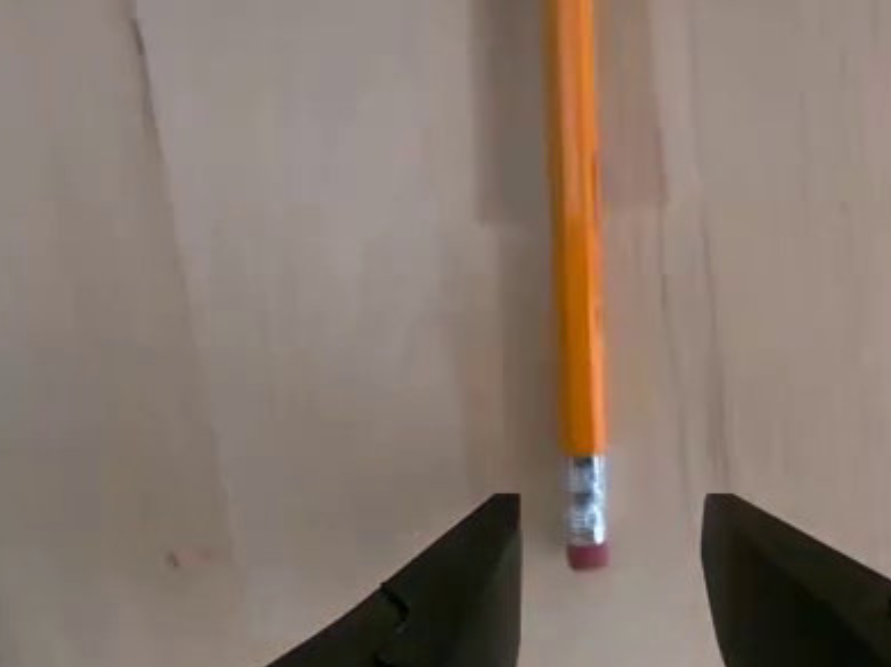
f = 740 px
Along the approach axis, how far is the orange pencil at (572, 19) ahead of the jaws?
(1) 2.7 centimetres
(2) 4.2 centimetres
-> 1
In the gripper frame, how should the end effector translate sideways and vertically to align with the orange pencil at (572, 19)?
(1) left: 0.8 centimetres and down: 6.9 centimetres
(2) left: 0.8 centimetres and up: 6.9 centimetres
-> 2
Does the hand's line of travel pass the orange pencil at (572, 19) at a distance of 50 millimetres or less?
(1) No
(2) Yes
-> 1
